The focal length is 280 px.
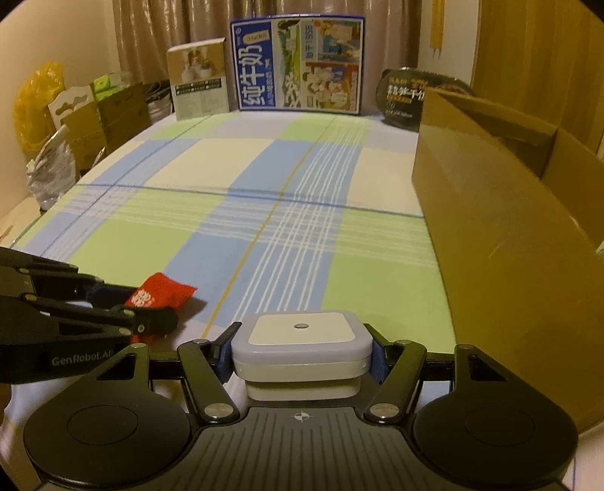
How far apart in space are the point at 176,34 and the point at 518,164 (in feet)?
5.801

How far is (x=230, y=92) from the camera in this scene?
0.564 m

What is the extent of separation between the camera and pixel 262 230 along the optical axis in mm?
278

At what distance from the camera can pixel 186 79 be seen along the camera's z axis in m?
0.502

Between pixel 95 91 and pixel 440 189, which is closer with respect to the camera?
pixel 440 189

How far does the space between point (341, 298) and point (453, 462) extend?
17.9cm

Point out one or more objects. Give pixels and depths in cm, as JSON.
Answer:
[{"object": "candy packet", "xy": [166, 291], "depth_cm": 19.0}, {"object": "white square box", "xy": [302, 332], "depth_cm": 11.1}]

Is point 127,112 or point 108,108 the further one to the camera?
point 127,112

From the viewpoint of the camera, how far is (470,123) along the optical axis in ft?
0.508

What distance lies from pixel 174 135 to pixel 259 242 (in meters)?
0.405

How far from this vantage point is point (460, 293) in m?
0.181

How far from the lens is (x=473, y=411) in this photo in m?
0.050

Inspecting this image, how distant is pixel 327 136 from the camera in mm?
454

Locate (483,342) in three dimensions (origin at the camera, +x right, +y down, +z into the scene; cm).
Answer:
(10.8, 4.9, 13.8)

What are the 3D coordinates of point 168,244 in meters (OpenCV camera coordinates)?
(-0.136, -0.017, 0.266)

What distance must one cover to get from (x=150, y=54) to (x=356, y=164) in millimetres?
1788

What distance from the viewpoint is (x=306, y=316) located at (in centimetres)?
12.6

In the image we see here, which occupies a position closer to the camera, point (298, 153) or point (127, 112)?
point (298, 153)
